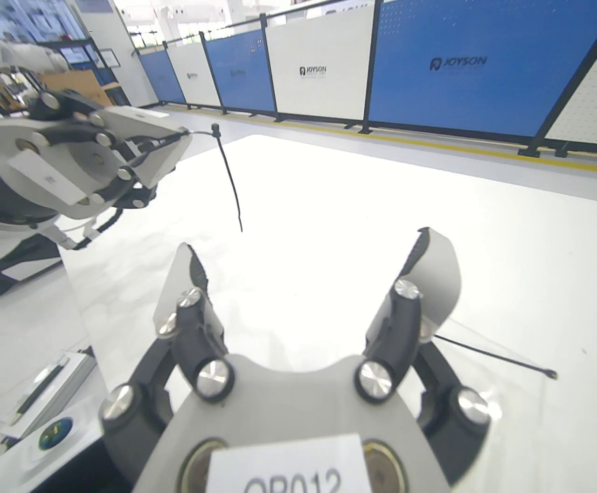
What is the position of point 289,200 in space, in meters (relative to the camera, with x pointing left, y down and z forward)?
(0.022, -0.068, 0.405)

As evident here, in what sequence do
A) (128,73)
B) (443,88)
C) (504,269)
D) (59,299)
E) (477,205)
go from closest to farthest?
(504,269) < (477,205) < (59,299) < (443,88) < (128,73)

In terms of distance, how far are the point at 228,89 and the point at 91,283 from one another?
12.650 ft

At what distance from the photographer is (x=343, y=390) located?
0.05 metres

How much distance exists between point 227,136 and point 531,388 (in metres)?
3.17

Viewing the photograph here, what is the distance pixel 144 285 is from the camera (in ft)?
0.91

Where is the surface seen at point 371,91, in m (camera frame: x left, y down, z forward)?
(-0.706, -1.441, 2.110)

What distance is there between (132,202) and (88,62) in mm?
4696

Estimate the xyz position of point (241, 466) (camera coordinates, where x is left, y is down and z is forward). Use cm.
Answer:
(1.2, 4.5, 4.1)

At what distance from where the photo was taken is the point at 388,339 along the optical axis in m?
0.07

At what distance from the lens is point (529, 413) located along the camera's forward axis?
6.13 inches

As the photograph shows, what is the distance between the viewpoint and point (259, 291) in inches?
10.10

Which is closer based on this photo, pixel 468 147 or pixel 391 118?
pixel 468 147

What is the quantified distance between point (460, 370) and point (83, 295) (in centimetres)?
43.4

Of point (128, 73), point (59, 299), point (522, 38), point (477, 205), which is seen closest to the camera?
point (477, 205)

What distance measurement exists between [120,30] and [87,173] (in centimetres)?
540.5

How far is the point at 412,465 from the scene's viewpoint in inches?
1.69

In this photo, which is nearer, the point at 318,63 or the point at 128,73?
the point at 318,63

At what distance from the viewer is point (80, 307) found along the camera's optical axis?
0.843 feet

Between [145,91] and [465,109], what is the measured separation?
16.729 feet

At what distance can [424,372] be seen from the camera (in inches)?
3.02

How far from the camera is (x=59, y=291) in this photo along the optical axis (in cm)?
110.8

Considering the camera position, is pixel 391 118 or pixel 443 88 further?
pixel 391 118
